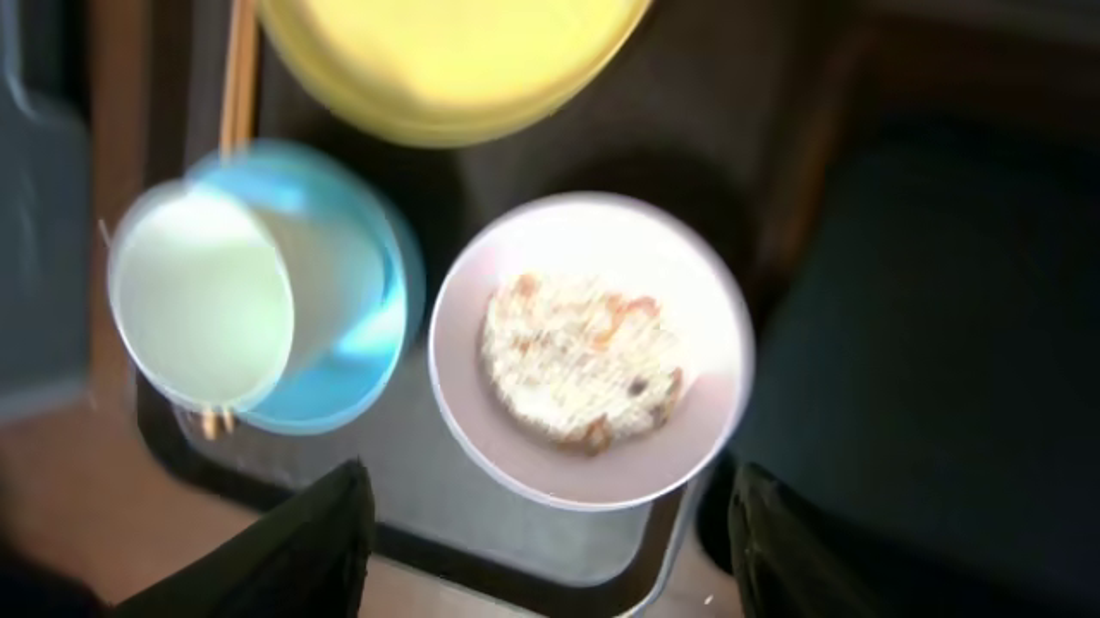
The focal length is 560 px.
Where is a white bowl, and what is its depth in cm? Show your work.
Position in the image: (578, 232)
Edge pixels: (476, 238), (703, 465)
Span in the image = √((703 - 476)² + (465 - 238)²) = 321 px
True span ≈ 12.1 cm
Distance = focal length × true span / span in the image = 560 × 12.1 / 321 = 21.1 cm
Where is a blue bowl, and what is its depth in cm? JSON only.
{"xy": [281, 174], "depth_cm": 22.3}
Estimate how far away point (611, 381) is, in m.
0.24
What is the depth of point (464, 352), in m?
0.24
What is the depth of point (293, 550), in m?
0.07
